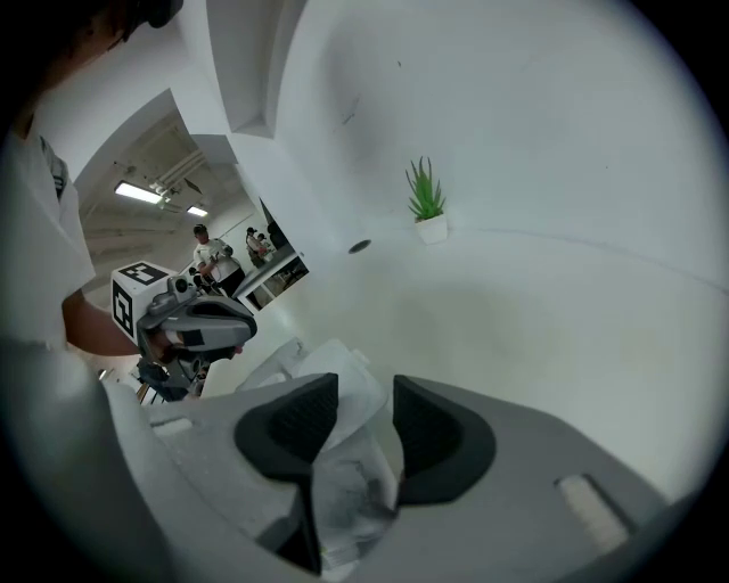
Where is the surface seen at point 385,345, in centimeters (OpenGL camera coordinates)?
(2.1, -5.7, -17.3)

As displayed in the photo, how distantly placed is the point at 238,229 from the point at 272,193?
15.668ft

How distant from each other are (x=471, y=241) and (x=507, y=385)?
0.205 meters

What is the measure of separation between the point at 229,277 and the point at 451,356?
10.219 feet

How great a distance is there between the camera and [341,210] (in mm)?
609

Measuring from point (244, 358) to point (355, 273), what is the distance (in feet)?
0.943

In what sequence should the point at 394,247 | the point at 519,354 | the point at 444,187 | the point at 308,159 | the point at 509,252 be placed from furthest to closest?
the point at 308,159 > the point at 394,247 > the point at 444,187 > the point at 509,252 > the point at 519,354

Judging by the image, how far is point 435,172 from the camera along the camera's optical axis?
235mm

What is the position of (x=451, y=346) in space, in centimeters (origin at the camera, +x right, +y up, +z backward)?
(7.4, -4.8, -13.6)

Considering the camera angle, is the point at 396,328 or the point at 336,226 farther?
the point at 336,226

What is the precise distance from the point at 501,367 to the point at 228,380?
1.352ft

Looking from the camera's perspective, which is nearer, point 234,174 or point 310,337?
point 310,337

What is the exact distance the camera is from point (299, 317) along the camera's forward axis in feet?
1.023

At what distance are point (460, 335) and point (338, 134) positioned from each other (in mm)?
487

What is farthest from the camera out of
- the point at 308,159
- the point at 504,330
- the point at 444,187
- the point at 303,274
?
the point at 303,274

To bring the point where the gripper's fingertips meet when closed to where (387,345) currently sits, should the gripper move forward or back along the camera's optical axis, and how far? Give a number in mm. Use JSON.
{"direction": "forward", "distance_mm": 65}

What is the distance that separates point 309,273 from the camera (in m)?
0.490

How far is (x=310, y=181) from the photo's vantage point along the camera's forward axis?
2.164 ft

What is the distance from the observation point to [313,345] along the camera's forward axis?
22.8 centimetres

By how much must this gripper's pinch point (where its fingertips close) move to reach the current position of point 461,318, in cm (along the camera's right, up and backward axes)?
(9.9, 2.7, -4.4)

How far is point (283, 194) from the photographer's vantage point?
0.734 metres

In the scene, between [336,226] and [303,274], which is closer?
[336,226]

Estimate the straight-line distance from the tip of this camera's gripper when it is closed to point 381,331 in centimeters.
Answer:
8.8

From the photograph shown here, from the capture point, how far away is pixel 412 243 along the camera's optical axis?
317 mm

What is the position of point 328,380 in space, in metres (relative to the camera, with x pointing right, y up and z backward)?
(-0.022, -0.054, -0.096)

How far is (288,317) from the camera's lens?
334mm

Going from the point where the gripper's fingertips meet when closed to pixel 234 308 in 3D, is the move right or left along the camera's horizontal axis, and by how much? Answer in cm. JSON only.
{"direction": "left", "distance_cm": 15.2}
